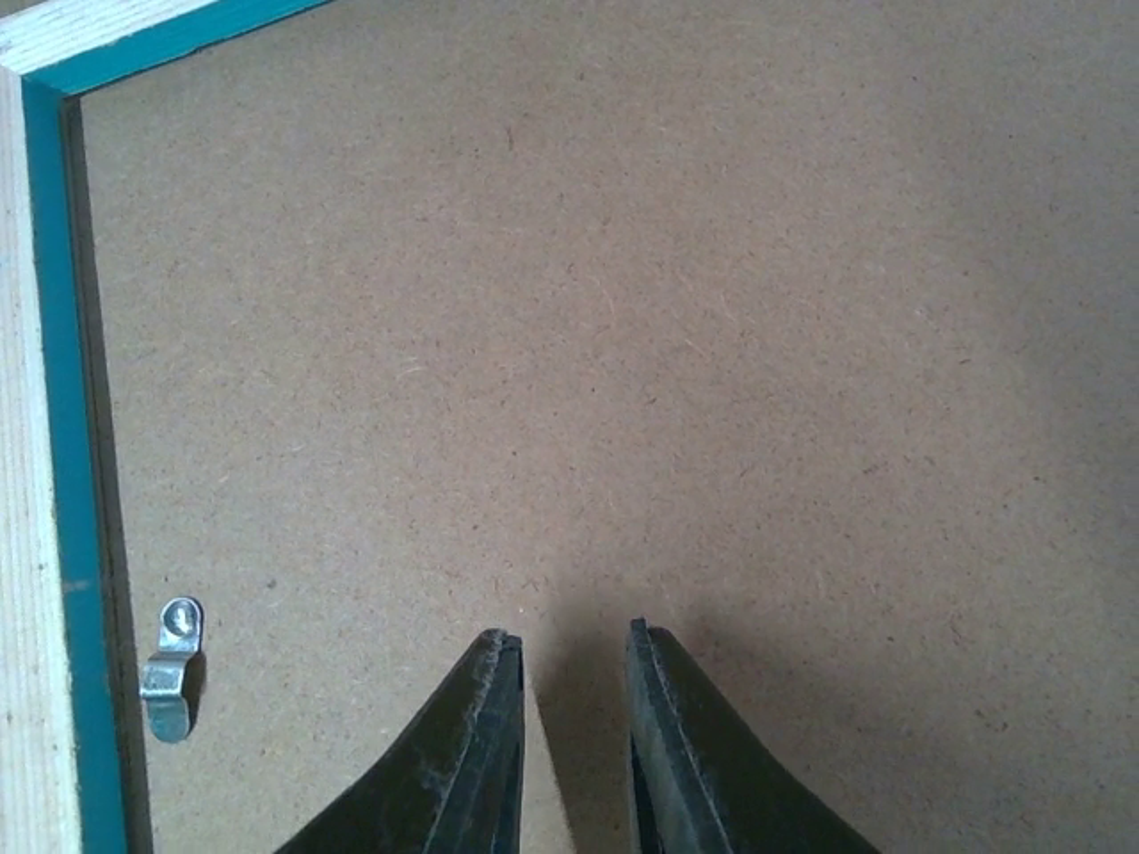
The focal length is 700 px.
What depth would a depth sensor at the camera report for the small metal clip? In cm, please. Use a full sentence.
The small metal clip sits 11.3 cm from the camera.
Where along the depth axis is the teal strip at column 161, row 45, counting from the camera? In cm, please. Use a full sentence.
The teal strip at column 161, row 45 lies at roughly 13.4 cm from the camera.
What would the small metal clip measure tip to tip? In cm, please. Use a full sentence.
The longest measurement of the small metal clip is around 2.3 cm.
